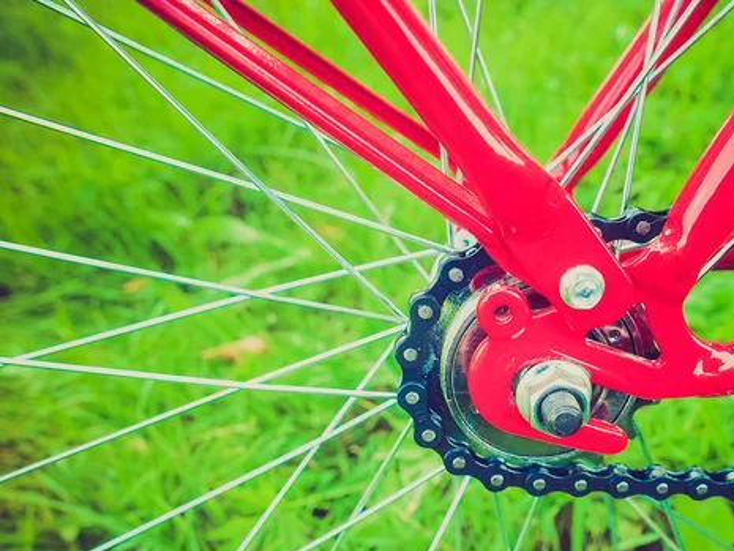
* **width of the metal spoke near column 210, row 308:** 0.002 metres.
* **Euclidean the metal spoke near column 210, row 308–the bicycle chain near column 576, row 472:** 0.127 metres.
